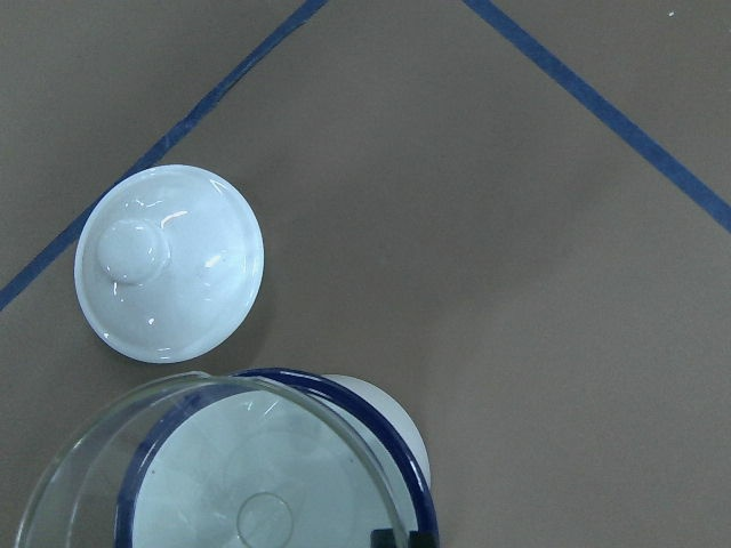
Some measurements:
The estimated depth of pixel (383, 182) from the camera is 28.6 centimeters.
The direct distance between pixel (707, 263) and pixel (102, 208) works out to 30.9 centimeters.
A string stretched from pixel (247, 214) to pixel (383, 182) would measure 7.5 centimeters.
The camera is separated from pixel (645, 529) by 24.3 centimeters.
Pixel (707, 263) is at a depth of 25.4 centimeters.
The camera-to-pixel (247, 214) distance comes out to 28.4 centimeters.
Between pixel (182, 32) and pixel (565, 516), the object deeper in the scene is pixel (182, 32).
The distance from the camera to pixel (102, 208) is 28.6 centimeters.
